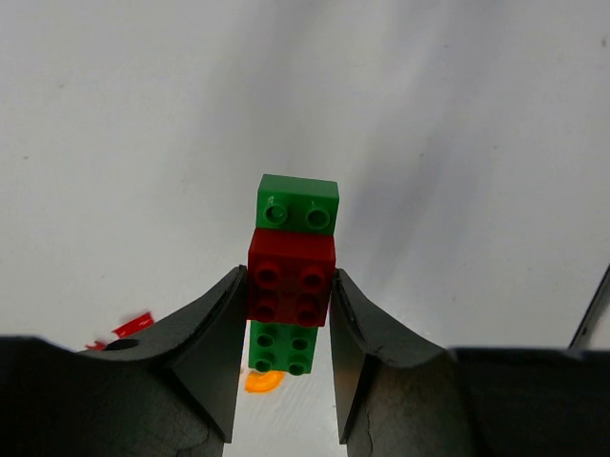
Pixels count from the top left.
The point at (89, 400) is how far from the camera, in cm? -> 4.1 centimetres
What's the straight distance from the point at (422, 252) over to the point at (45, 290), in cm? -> 37.1 centimetres
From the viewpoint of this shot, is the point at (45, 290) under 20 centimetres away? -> No
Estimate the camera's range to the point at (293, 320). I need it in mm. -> 146 millimetres
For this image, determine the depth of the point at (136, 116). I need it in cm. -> 36.7 centimetres
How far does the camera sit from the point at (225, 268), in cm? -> 35.7 centimetres
